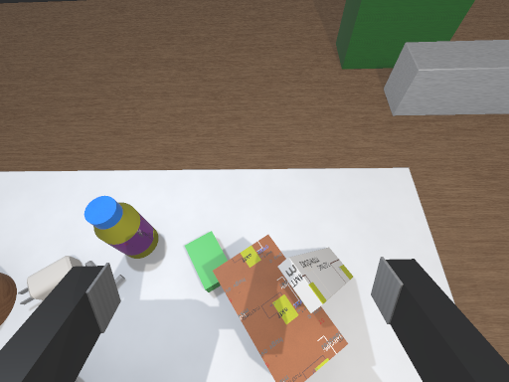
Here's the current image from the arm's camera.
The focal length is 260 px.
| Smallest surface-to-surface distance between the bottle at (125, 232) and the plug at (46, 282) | 5 cm |
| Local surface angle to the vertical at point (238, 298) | 90° |
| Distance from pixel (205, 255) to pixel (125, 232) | 9 cm |
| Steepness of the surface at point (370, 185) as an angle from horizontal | 0° |
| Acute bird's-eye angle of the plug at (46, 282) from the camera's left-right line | 34° |
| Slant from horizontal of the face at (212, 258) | 0° |
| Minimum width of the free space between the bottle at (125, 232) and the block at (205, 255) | 4 cm |
